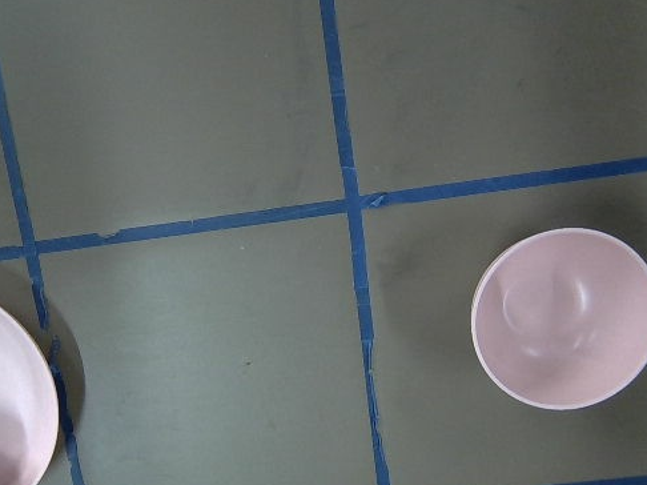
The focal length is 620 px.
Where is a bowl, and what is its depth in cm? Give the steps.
Location: (566, 317)
Edge pixels: (566, 228), (566, 408)
Apparent span = 408 - 228 = 180 px
Real span: about 11.8 cm
Distance from the camera = focal length * real span / apparent span = 620 * 11.8 / 180 = 40.6 cm
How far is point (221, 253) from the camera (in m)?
0.450
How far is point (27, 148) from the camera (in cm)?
44.3
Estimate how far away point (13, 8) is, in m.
0.424
